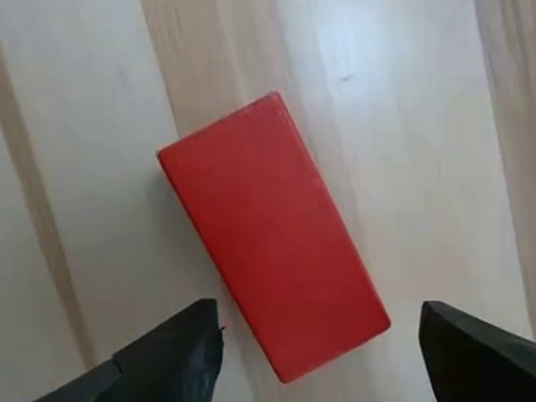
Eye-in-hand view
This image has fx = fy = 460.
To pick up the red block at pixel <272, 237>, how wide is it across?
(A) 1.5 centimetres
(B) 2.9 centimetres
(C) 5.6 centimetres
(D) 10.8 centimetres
B
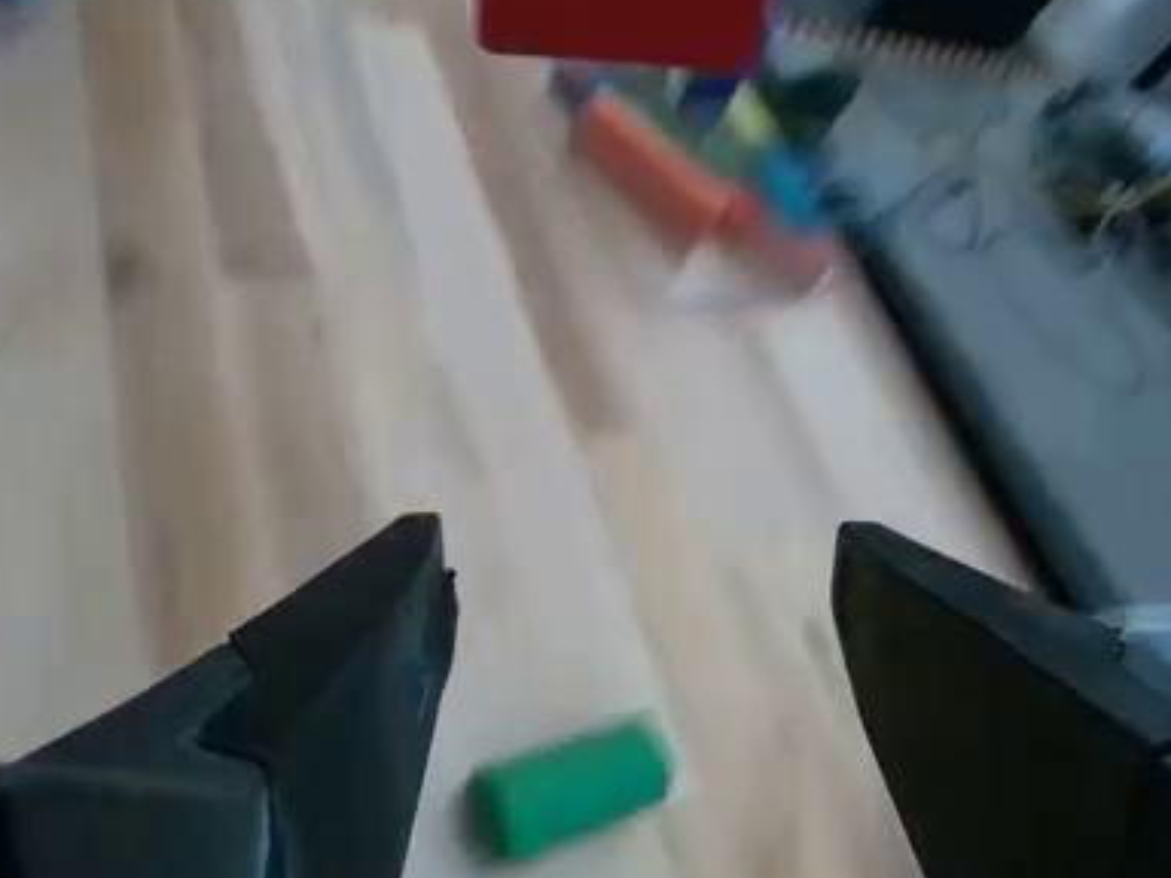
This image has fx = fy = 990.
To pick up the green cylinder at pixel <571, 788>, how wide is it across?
3.0 centimetres
